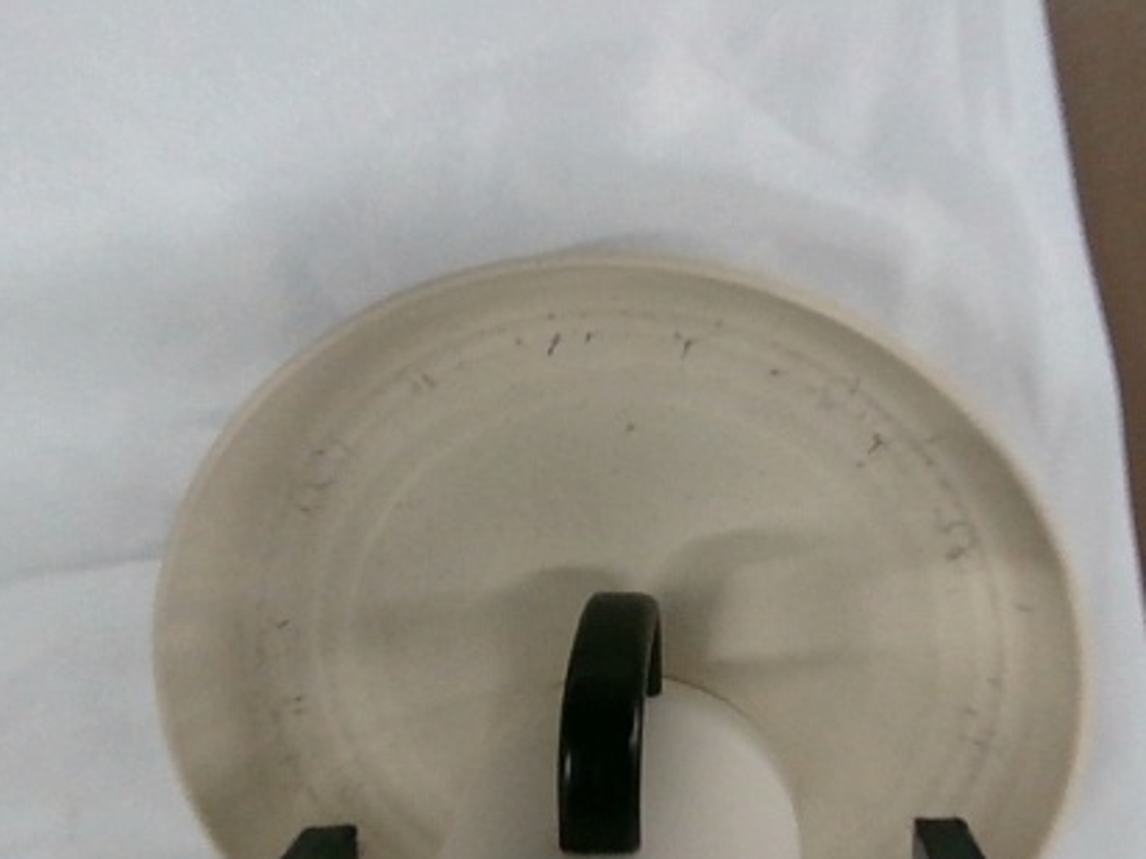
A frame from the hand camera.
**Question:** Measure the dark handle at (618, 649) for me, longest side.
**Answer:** 58 mm

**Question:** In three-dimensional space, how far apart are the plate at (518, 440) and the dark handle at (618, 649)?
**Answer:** 65 mm

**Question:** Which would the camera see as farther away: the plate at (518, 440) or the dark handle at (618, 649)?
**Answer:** the plate

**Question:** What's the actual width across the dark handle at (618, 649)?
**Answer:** 15 mm

